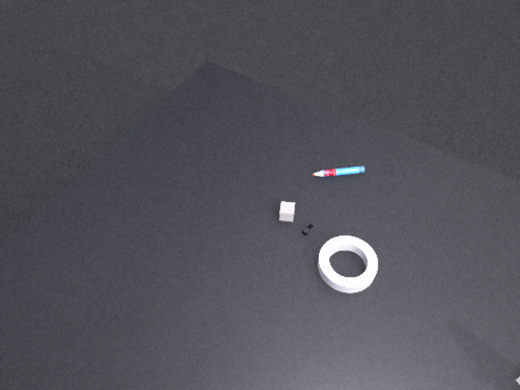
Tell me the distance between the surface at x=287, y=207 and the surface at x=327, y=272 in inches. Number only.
6.6
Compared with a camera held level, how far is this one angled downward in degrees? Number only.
52
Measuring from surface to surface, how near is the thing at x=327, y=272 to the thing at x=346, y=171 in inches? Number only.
6.9
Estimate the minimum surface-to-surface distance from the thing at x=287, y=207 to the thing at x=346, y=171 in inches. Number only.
4.2
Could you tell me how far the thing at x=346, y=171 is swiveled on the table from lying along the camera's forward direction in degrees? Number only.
83
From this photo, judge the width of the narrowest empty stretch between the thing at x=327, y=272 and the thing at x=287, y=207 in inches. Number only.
3.6
